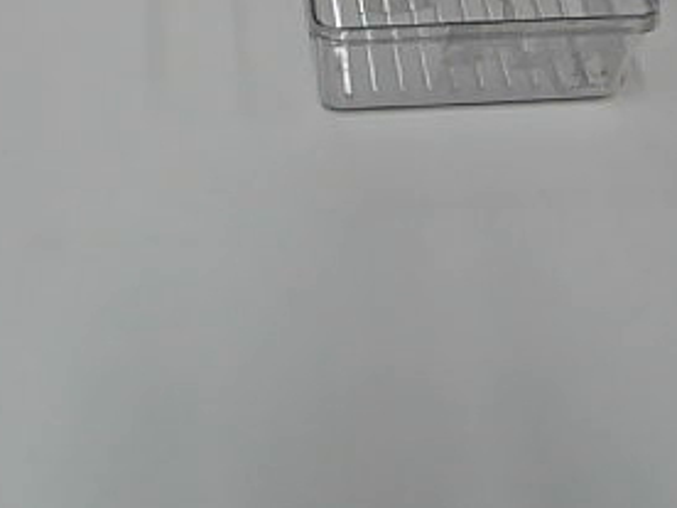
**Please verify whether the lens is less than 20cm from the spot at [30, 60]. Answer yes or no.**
No

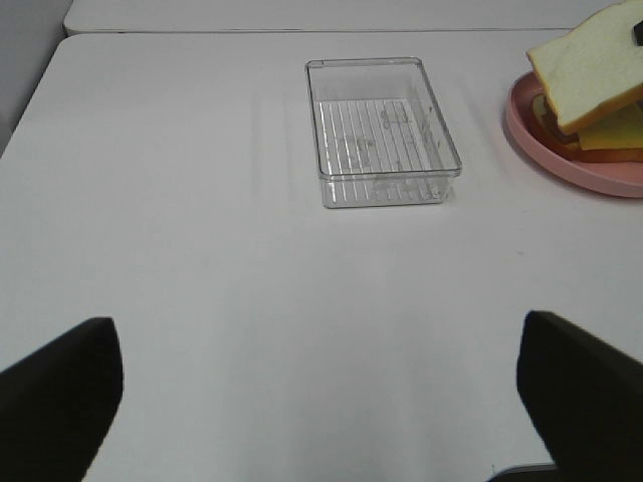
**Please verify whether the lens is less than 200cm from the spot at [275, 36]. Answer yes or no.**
Yes

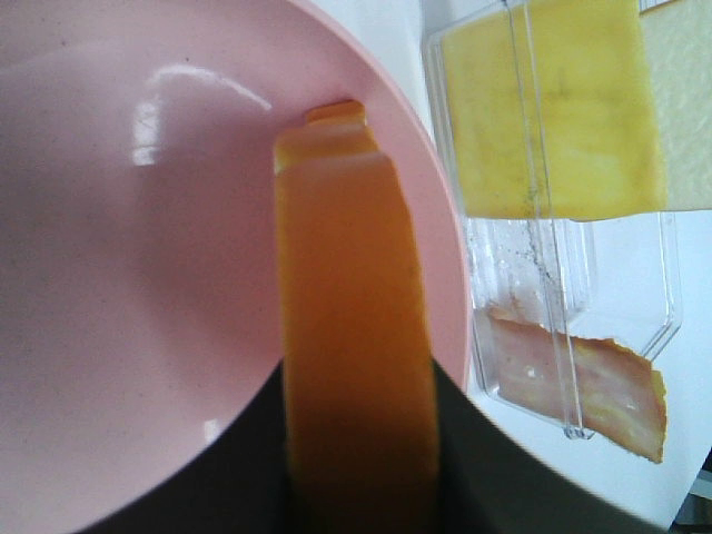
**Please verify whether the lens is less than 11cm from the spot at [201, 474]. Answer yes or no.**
Yes

